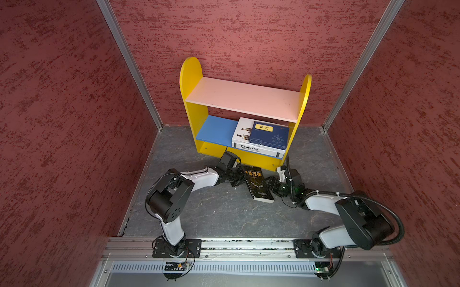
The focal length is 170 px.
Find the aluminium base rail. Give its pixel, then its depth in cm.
(246, 256), 74.2 cm
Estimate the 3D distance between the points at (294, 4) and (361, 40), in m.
0.401
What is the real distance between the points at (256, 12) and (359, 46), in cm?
55.8
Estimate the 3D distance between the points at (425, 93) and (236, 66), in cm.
78.3
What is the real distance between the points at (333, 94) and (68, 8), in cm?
129.3
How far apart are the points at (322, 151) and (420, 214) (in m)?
0.535
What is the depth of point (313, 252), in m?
0.731
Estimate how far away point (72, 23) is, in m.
0.604
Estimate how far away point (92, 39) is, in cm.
68.5
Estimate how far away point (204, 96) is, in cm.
80.0
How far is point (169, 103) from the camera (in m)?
1.138
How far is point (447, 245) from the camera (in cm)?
55.3
